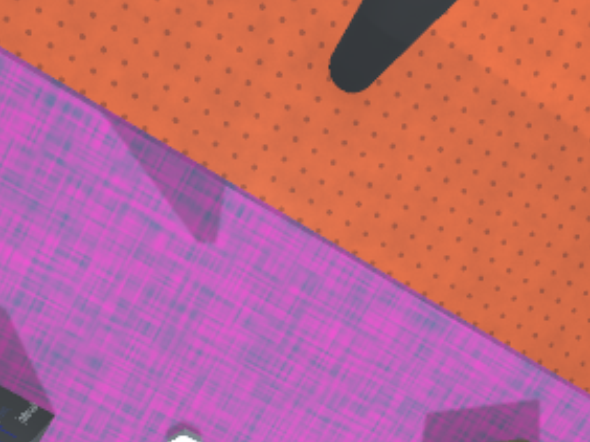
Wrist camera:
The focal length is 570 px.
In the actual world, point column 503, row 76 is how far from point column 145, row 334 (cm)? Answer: 107.6 cm
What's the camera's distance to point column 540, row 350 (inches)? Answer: 45.7 in
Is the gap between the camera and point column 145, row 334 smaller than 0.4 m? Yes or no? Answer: yes
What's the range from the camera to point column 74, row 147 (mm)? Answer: 206 mm
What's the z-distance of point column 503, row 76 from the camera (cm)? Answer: 114.3 cm
